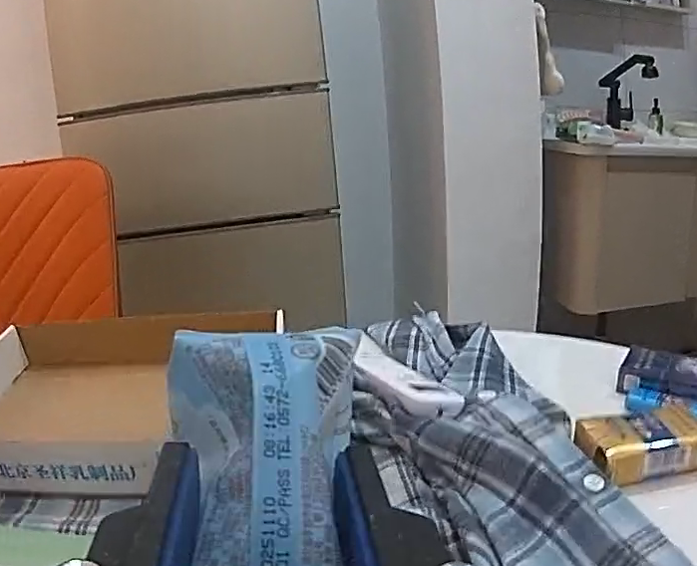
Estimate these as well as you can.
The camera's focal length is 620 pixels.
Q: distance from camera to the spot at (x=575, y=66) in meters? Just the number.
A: 1.74
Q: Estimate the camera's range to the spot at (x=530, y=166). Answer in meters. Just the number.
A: 1.34
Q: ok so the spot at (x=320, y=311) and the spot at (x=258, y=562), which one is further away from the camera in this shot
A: spot at (x=320, y=311)
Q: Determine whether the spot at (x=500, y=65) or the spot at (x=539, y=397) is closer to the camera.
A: spot at (x=539, y=397)
